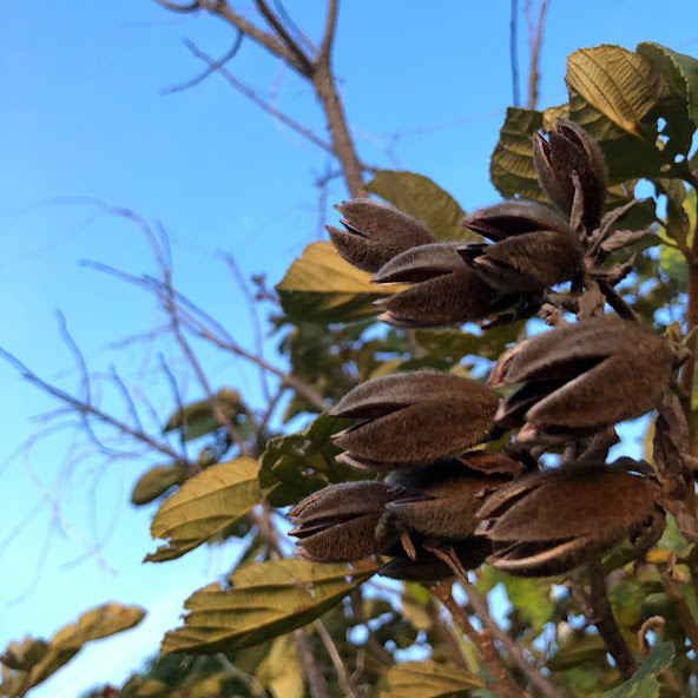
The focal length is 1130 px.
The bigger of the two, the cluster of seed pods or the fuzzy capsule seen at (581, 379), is the cluster of seed pods.
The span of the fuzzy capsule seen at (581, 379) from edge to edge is 0.014 m.
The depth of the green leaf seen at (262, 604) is 0.206 m.
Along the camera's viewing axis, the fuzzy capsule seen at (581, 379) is 0.146 m out.
